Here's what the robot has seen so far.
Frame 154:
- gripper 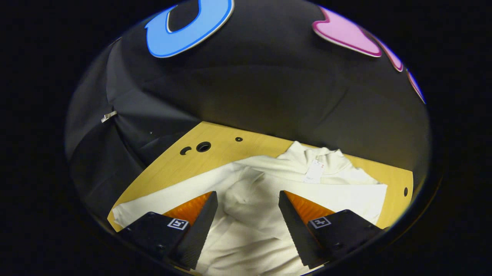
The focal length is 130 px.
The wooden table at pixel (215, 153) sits 369 mm from the camera.
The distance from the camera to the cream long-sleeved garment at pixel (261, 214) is 204 mm.
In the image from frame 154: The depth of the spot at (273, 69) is 189 mm.
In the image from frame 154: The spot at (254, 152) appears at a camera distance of 359 mm.
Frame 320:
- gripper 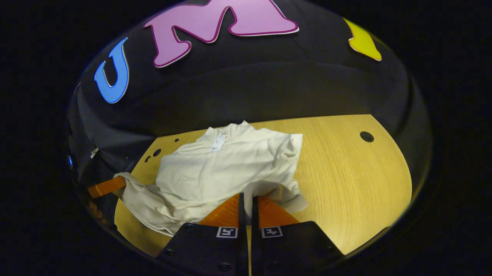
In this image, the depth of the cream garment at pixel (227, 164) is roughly 314 mm.
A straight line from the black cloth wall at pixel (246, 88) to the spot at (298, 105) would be 181 mm long.
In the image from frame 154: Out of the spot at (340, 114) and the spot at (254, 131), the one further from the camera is the spot at (254, 131).
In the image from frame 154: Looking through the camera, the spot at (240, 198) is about 233 mm away.
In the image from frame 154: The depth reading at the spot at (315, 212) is 83 mm.
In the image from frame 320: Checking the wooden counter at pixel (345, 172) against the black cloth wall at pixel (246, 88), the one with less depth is the wooden counter.
